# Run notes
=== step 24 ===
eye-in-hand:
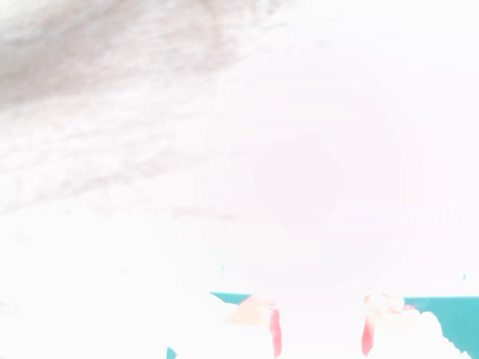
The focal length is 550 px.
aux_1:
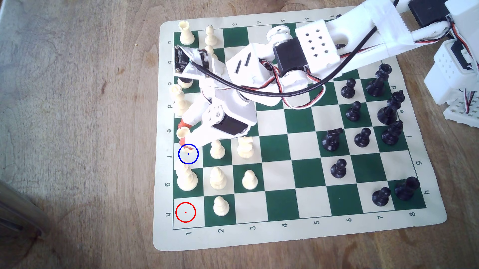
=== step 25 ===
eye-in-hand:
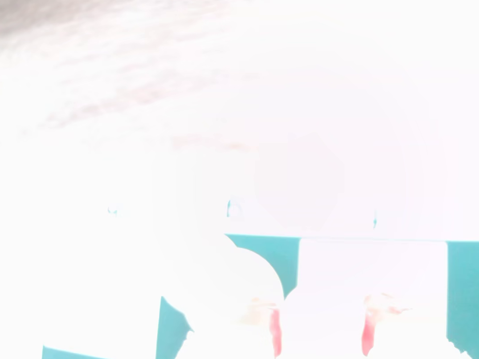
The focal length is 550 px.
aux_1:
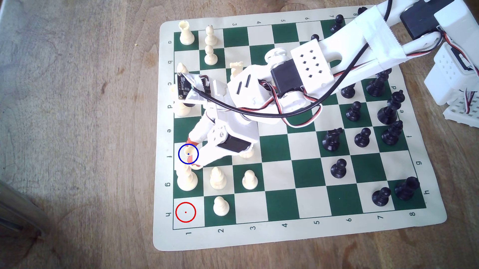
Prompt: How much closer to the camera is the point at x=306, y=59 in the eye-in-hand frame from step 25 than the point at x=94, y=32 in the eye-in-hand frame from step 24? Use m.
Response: 0.080 metres

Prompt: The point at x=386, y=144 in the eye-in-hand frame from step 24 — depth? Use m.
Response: approx. 0.190 metres

